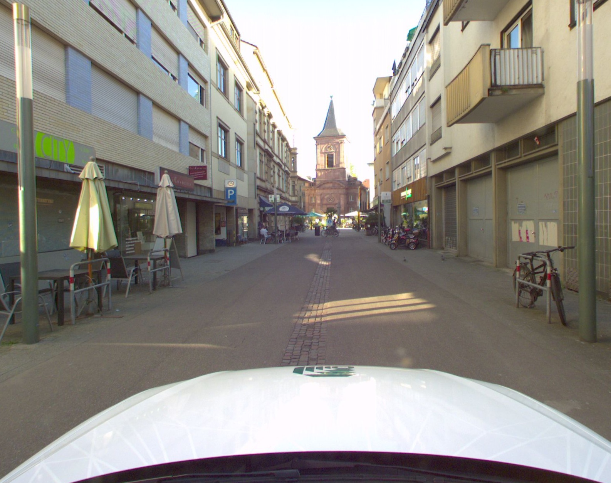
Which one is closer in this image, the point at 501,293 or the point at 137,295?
the point at 501,293

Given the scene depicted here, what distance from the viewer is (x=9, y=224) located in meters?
7.48

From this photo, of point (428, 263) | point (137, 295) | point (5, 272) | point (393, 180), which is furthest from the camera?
point (393, 180)

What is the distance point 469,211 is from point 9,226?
47.5 feet

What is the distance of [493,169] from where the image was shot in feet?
37.9

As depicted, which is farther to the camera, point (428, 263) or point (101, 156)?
point (428, 263)

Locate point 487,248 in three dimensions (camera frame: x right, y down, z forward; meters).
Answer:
(6.58, 0.24, 13.25)

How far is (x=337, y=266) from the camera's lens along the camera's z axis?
13.5m

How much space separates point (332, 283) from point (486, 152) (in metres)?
7.00

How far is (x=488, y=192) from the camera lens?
42.5 ft

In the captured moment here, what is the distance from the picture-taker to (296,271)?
1220 cm

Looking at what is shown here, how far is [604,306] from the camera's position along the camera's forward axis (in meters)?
6.24

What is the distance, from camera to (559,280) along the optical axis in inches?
215

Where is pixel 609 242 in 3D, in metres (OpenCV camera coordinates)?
(5.59, 0.02, 6.67)

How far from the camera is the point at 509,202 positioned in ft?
37.3

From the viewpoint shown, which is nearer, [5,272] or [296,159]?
[5,272]

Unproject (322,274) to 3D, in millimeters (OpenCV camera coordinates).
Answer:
(561, 975, 11513)

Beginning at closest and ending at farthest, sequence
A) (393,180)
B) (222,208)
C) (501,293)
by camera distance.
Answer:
(501,293) < (222,208) < (393,180)

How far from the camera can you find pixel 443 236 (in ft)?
61.0

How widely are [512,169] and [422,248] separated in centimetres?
859

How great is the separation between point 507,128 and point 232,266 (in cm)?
975

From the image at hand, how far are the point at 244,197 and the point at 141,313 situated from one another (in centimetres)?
2058

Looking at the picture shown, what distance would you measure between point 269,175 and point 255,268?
25993 millimetres
